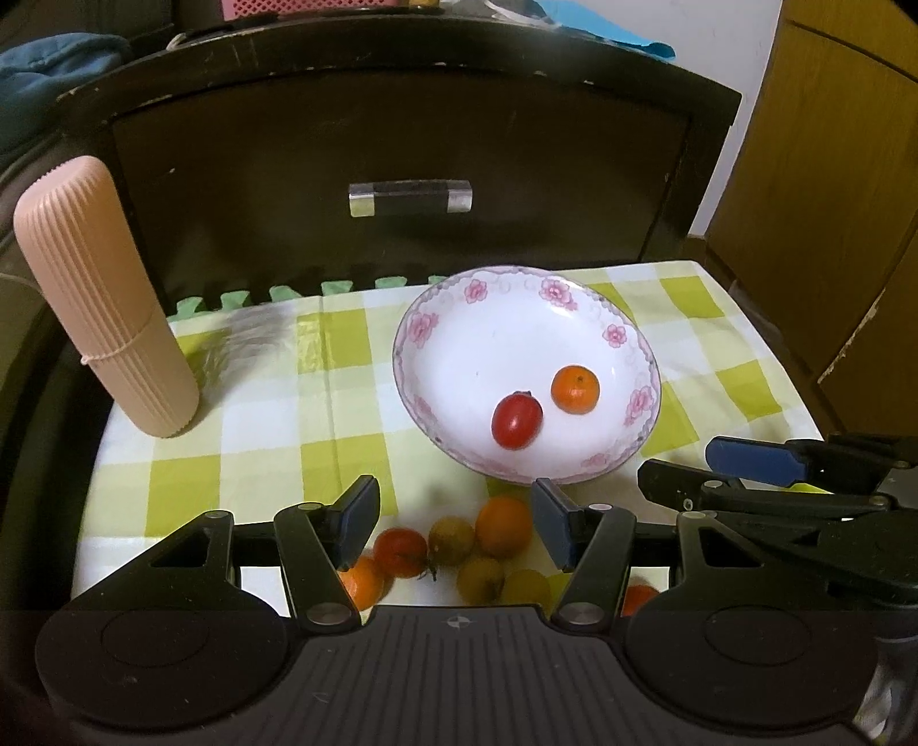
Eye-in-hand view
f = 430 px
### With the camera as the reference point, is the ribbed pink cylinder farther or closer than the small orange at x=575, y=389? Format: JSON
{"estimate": "closer"}

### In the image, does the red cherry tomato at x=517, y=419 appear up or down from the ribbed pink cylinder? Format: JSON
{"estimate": "down"}

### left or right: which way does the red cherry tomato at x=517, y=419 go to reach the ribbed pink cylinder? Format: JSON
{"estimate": "left"}

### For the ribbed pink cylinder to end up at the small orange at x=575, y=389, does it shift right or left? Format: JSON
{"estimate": "right"}

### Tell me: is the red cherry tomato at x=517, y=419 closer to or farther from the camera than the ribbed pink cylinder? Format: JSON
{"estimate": "farther"}

